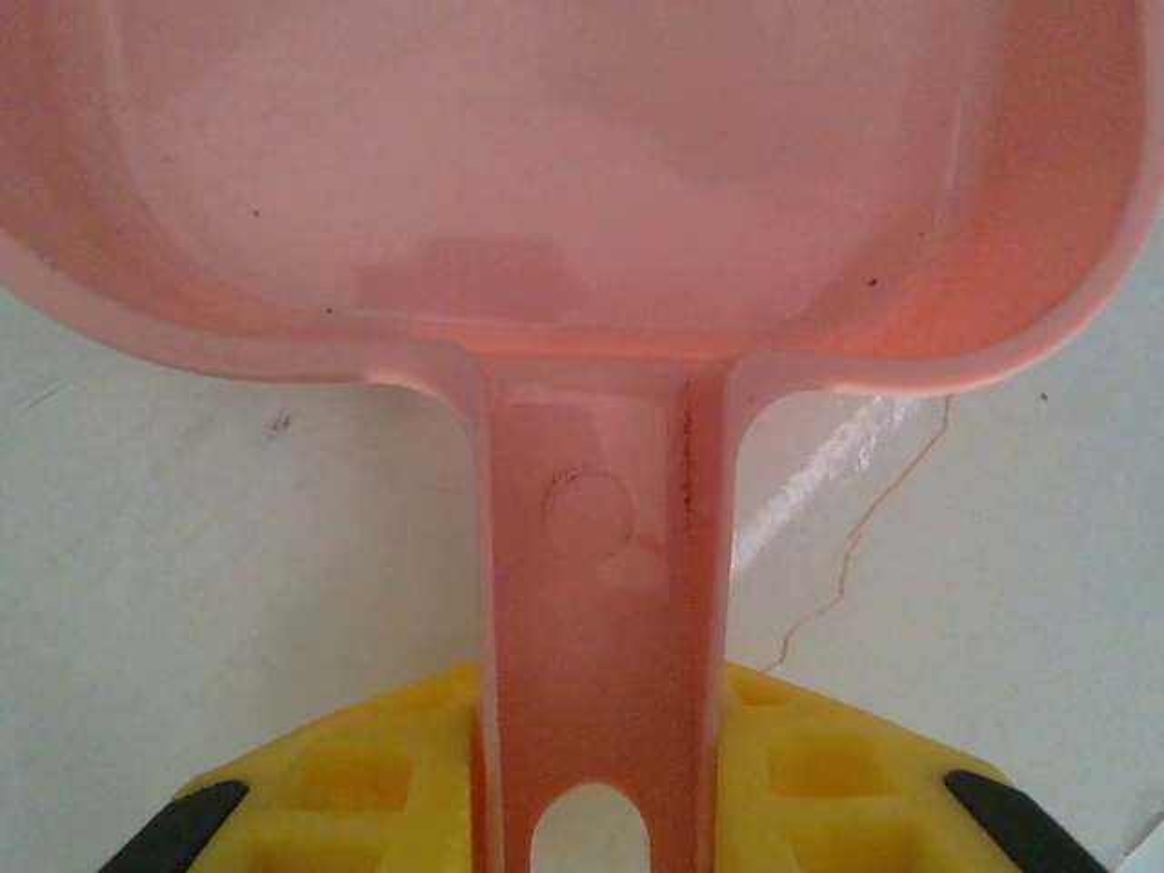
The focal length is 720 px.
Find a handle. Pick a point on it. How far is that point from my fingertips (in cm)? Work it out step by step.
Where the fingertips would meet: pixel (594, 701), depth ~ 9.4 cm
Handle: pixel (612, 455), depth ~ 7.7 cm
Ahead = object depth - fingertip depth = 7.7 - 9.4 = -1.7 cm
Right of the fingertips ~ 0.2 cm
Down from the fingertips ~ -3.3 cm
Total distance = sqrt(ahead**2 + right**2 + down**2) = sqrt((-1.7)**2 + 0.2**2 + (-3.3)**2) = 3.7 cm
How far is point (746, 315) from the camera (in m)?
0.112
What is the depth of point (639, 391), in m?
0.076
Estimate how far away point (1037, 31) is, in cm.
10.5
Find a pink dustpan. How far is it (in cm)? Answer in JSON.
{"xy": [608, 226], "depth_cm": 10.7}
